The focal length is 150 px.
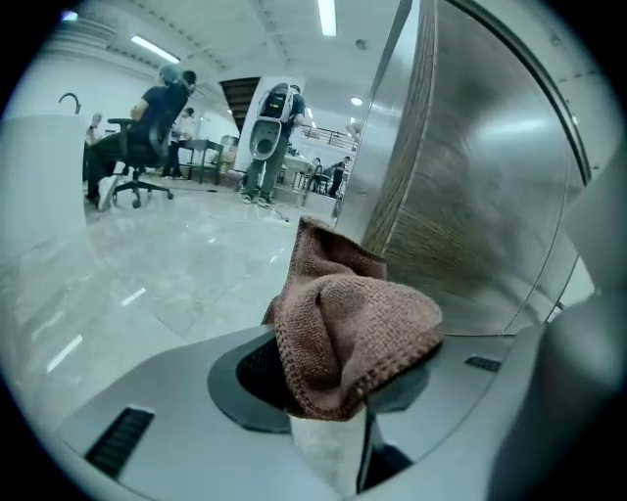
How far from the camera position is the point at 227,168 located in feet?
8.800

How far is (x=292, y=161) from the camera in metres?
2.303

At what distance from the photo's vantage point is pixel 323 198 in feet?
9.010

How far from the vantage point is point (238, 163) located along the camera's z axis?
275.9 centimetres

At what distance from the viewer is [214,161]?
2654 mm

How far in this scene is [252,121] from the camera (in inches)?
96.02

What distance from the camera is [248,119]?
7.897 ft

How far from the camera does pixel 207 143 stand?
2075 mm

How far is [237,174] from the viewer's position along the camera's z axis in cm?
260.0
